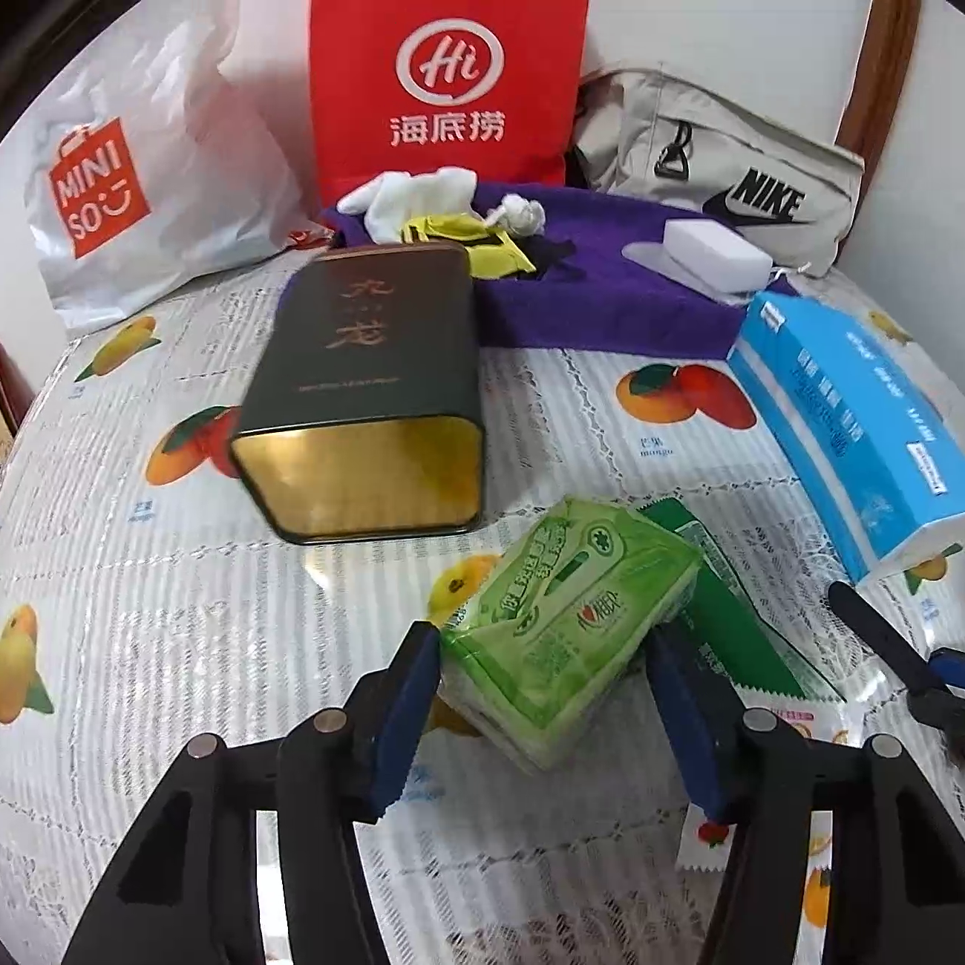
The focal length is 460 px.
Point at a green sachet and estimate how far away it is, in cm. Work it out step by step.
Position in the image: (557, 621)
Endpoints: (496, 568), (623, 668)
Size in pixels = sqrt((623 - 496)**2 + (668 - 568)**2) = 162 px
Physical size ~ 4.3 cm
Distance from the camera = focal length * physical size / size in pixels = 460 * 4.3 / 162 = 12.2 cm
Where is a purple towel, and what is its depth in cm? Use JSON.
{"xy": [623, 306], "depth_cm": 22.3}
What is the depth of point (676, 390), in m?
0.235
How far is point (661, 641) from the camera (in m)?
0.105
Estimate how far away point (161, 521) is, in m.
0.151
